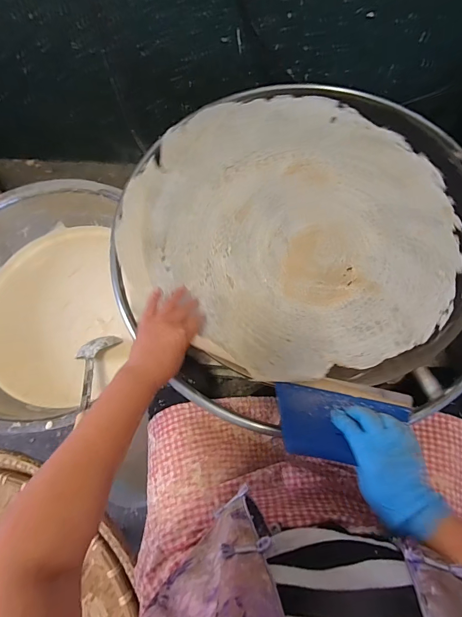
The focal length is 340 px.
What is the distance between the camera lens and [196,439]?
55.3 cm

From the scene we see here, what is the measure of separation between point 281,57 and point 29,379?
1.011 m

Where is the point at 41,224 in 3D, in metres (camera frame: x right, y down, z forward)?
(-0.471, -0.209, 0.910)

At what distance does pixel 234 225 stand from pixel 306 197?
0.447 feet

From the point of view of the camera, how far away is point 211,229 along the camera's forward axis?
1.920 feet

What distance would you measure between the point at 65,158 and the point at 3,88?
0.257m

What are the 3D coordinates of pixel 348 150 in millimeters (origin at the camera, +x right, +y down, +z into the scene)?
(220, -292, 624)

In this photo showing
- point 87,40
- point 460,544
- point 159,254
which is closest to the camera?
point 460,544

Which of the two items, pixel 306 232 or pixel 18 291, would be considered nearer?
pixel 306 232

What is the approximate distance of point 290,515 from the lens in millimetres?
406

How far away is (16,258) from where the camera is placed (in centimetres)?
90.8

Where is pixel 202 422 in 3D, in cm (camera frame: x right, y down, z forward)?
(-4.4, 18.7, 57.2)

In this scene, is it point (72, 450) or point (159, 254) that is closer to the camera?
point (72, 450)

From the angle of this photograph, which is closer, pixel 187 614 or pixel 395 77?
pixel 187 614

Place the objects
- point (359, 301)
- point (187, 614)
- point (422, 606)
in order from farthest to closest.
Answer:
point (359, 301)
point (187, 614)
point (422, 606)

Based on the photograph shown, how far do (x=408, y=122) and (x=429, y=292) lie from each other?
13.87 inches

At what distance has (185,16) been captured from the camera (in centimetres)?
84.5

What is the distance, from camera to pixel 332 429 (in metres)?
0.425

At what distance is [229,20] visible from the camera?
33.08 inches

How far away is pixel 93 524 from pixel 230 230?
43.5 cm

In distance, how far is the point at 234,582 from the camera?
23.5 centimetres

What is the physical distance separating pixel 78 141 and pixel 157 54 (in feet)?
1.411

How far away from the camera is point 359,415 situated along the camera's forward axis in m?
0.409
